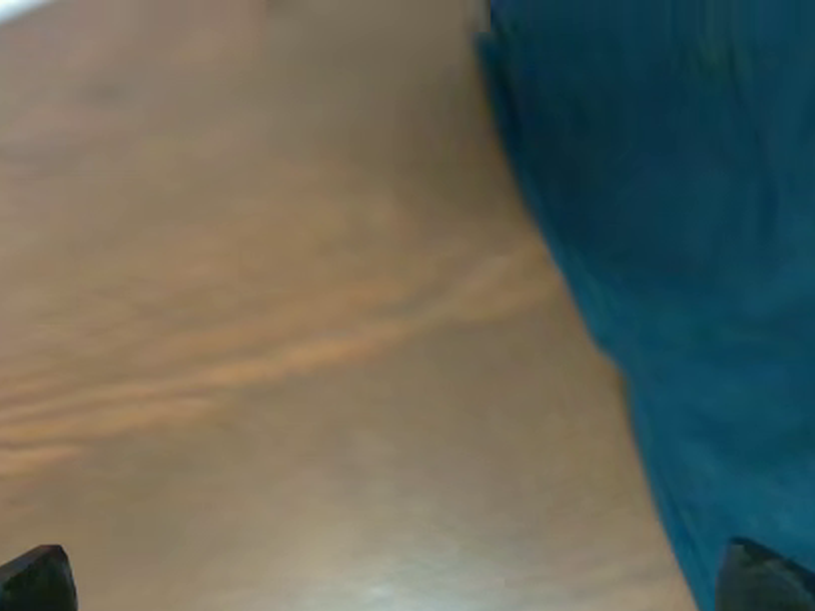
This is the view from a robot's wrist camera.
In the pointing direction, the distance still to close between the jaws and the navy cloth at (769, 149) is 29.8 centimeters.
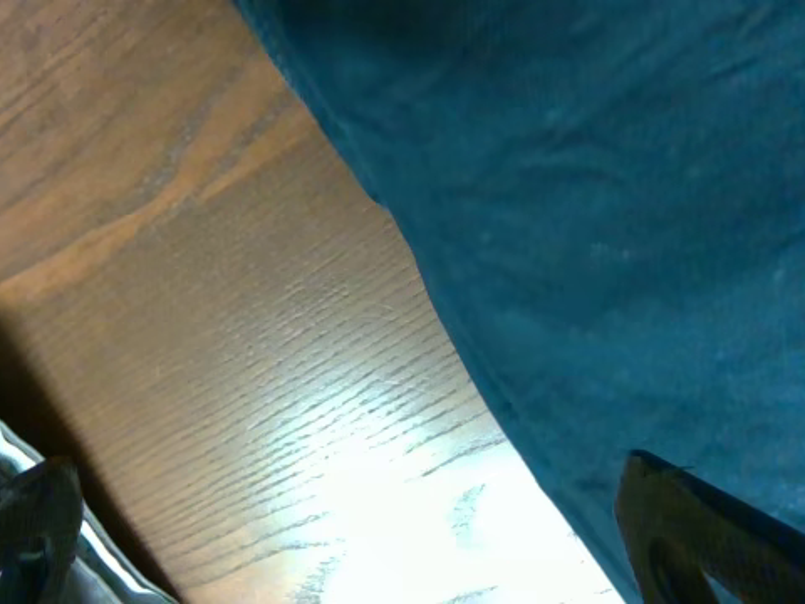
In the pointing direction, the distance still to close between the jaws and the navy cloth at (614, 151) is 15.4 centimeters.
